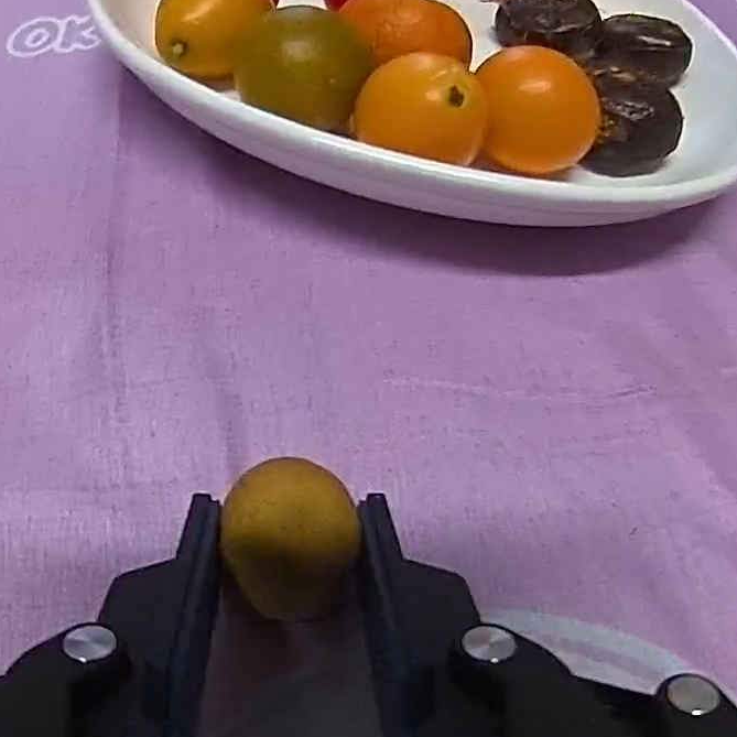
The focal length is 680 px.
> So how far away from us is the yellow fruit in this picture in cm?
10.4 centimetres
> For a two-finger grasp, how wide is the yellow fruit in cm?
2.3 centimetres
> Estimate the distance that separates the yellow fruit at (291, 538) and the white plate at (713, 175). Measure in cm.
14.7 centimetres
